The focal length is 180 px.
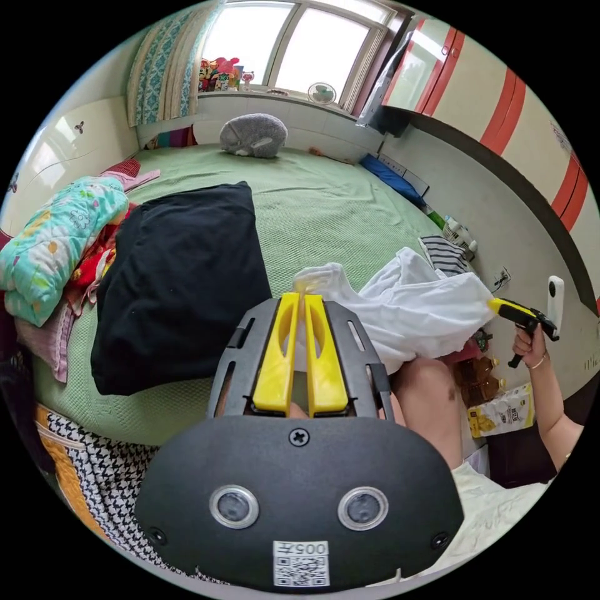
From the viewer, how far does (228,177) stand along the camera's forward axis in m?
0.696

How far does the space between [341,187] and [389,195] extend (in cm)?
49.5

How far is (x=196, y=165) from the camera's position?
0.739 metres

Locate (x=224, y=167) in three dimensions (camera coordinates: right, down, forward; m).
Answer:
(-0.451, -0.786, 0.766)

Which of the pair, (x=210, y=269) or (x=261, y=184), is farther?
(x=261, y=184)

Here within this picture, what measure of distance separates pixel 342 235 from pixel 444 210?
139.1 centimetres

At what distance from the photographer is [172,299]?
0.223 meters

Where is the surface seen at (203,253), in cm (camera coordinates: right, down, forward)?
(-18.0, -9.3, 27.9)

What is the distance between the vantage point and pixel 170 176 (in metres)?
0.622

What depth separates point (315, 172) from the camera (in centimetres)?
99.9

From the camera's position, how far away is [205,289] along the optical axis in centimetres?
26.2

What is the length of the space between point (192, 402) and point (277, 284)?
32.9cm

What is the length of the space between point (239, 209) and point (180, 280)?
0.725ft

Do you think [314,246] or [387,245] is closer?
[314,246]

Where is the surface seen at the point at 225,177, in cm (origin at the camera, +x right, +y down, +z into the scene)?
(-38.9, -63.7, 68.9)

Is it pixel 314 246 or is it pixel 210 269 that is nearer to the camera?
pixel 210 269

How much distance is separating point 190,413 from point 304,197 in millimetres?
866

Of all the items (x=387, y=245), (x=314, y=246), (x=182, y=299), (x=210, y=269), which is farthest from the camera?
(x=387, y=245)

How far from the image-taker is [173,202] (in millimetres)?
299

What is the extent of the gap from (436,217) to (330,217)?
52.11 inches

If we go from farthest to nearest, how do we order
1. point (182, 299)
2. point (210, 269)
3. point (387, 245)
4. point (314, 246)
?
point (387, 245) > point (314, 246) > point (210, 269) > point (182, 299)

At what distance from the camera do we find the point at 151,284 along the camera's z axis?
20.9 centimetres

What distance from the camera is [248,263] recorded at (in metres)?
0.328
